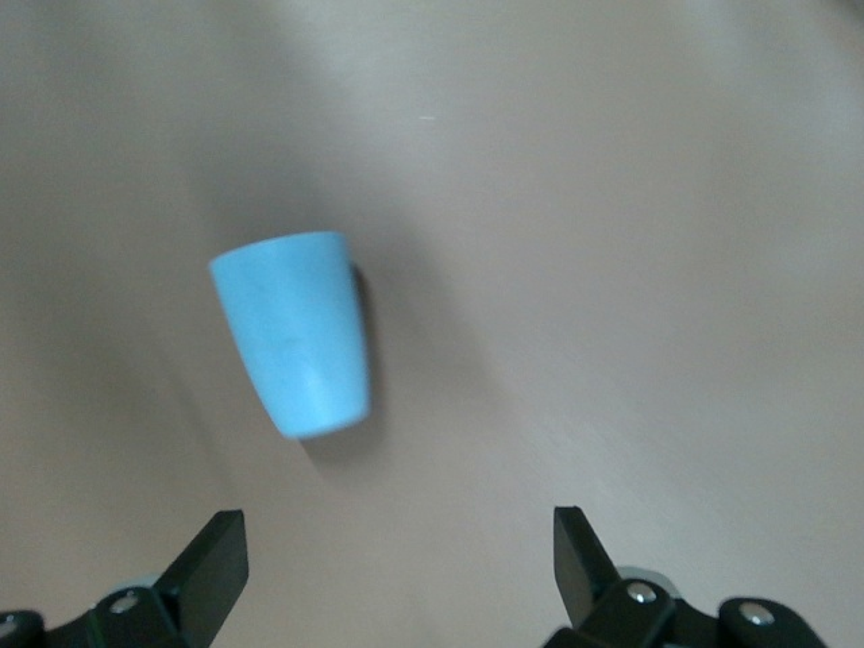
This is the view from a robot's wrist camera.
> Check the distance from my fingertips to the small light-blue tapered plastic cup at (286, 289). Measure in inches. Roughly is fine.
approx 6 inches
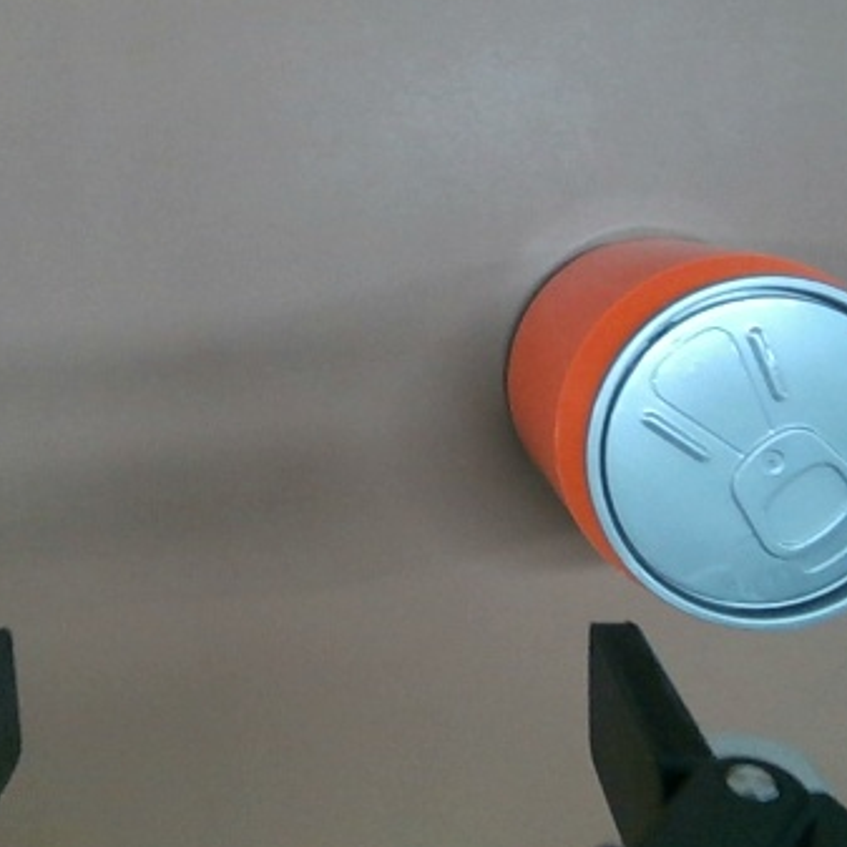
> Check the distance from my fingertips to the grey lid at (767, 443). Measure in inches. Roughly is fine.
approx 13 inches
